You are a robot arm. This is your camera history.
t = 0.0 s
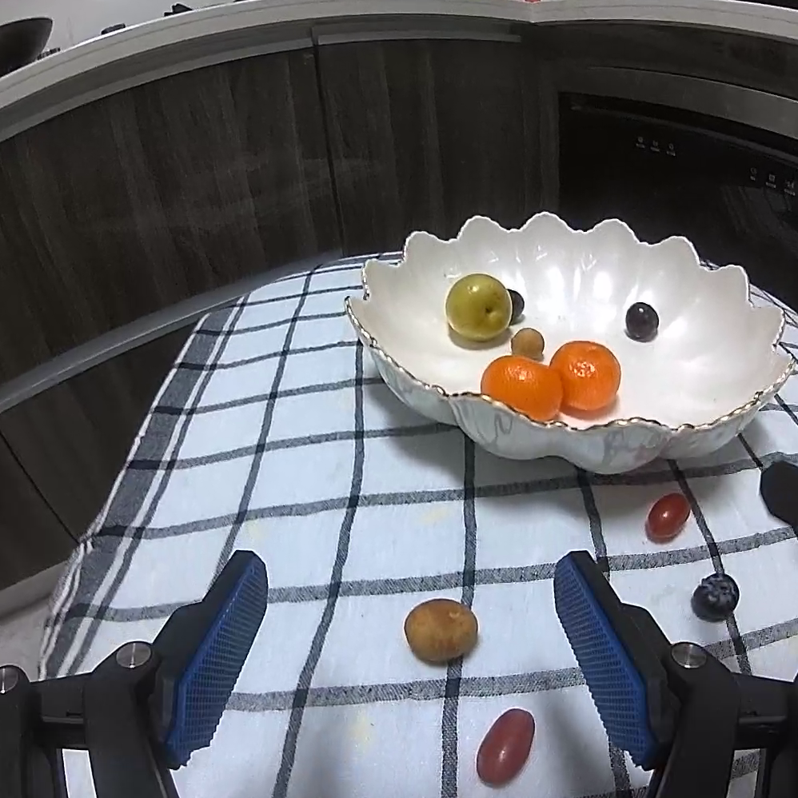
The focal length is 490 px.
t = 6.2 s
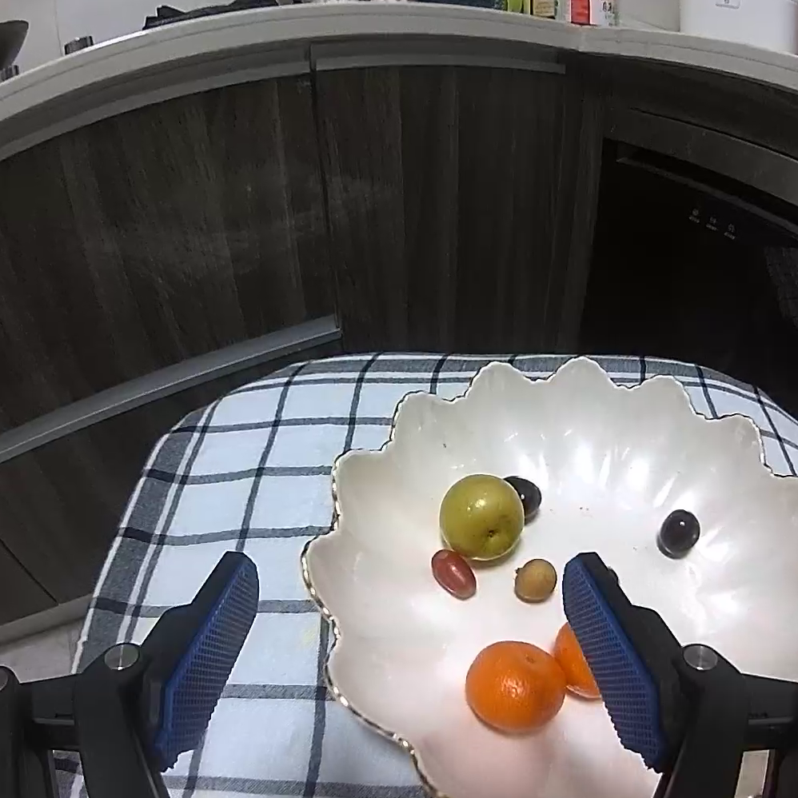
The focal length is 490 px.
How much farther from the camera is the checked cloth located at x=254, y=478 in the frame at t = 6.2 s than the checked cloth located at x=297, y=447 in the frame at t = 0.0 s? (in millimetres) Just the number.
49

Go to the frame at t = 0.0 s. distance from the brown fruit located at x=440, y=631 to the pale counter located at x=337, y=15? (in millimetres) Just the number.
686

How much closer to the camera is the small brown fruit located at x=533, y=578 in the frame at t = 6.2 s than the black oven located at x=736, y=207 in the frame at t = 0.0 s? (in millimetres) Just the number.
251

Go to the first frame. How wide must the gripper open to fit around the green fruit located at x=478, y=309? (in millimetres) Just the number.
48

